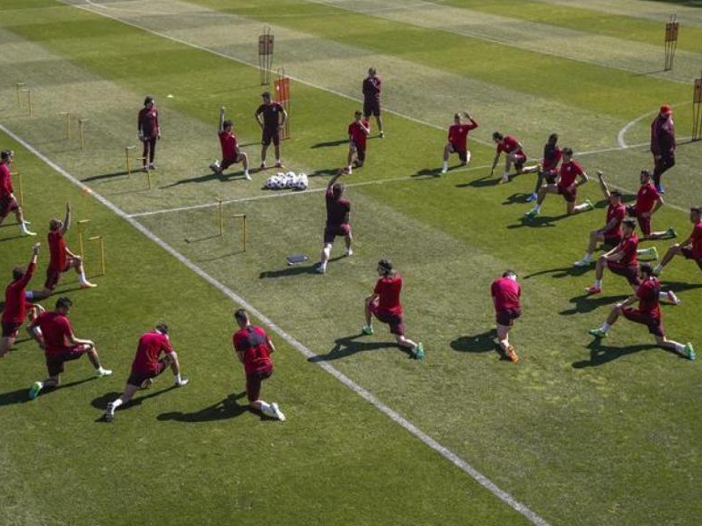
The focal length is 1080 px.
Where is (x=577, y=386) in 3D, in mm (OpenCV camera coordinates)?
(4038, 2211, 19335)

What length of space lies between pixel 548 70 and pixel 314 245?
24.1m

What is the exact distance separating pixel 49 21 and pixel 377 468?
48782mm

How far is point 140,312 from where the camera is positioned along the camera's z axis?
876 inches

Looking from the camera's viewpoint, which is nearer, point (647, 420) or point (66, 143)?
point (647, 420)

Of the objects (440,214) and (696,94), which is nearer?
(440,214)

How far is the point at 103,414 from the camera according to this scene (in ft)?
59.2

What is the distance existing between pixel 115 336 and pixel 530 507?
9.29 m

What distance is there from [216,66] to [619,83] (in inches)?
684

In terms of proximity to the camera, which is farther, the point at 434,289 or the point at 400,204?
the point at 400,204

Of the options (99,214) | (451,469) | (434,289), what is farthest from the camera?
(99,214)

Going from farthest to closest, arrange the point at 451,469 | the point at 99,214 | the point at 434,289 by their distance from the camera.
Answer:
1. the point at 99,214
2. the point at 434,289
3. the point at 451,469

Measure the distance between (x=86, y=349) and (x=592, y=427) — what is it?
28.8ft

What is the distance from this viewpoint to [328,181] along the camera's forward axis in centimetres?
3148

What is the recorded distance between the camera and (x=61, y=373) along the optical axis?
1930 centimetres

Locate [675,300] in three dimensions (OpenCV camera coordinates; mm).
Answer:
(6857, 803, 22940)

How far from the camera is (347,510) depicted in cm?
1545

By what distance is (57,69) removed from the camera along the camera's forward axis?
154ft

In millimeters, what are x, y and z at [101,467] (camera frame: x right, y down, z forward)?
(-3798, 3104, 16387)

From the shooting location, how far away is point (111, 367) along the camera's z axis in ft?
64.8

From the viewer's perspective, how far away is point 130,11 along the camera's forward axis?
63631 mm

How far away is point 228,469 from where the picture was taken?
16405mm

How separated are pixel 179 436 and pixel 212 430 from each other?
0.56 m
